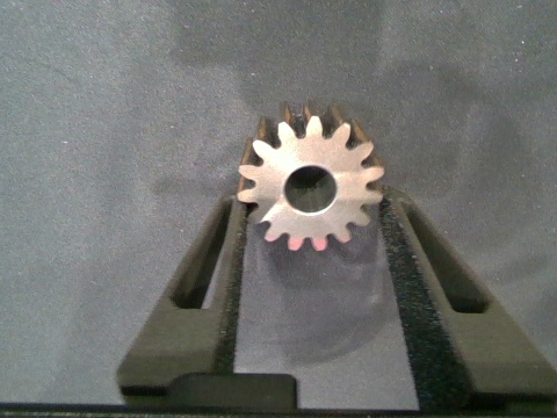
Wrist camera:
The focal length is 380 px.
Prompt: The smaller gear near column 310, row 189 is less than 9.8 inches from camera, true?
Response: Yes

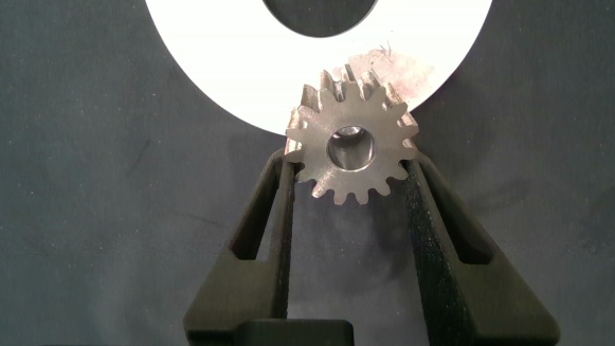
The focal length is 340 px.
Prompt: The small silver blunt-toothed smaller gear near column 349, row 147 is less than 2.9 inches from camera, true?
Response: No

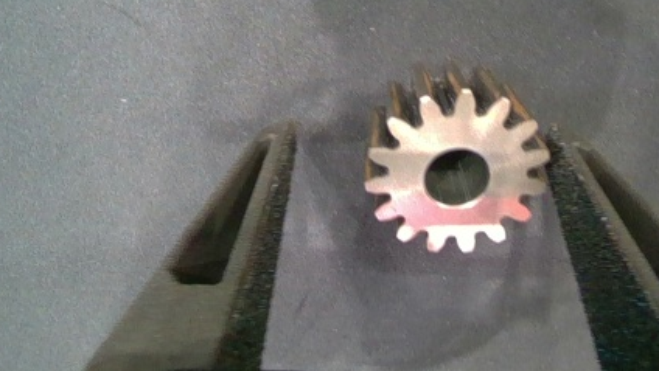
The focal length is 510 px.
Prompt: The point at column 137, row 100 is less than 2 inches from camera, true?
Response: No

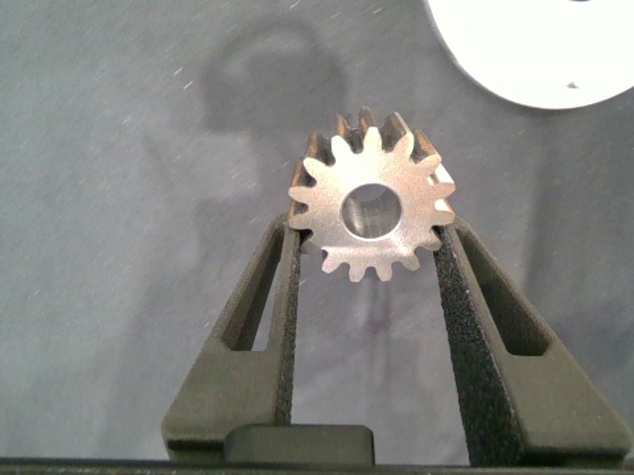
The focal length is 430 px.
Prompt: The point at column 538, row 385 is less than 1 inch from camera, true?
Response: No

